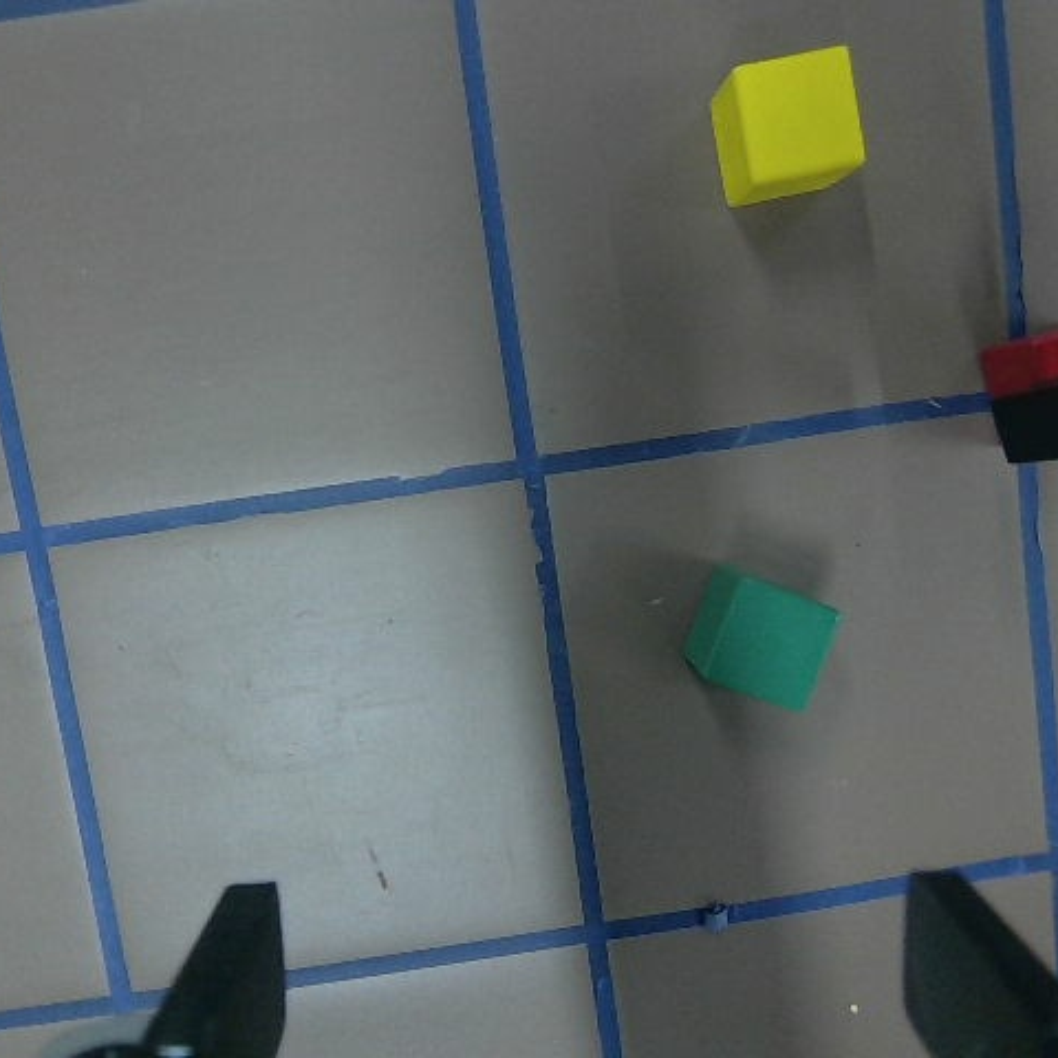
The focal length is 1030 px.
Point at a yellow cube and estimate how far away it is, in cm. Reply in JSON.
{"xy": [787, 122], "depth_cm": 42.5}
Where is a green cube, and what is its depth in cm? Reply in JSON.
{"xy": [761, 638], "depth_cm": 44.4}
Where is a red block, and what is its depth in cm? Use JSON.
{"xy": [1021, 364], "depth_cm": 45.8}
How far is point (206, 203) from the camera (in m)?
0.460
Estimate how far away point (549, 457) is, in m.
0.486
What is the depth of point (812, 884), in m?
0.526
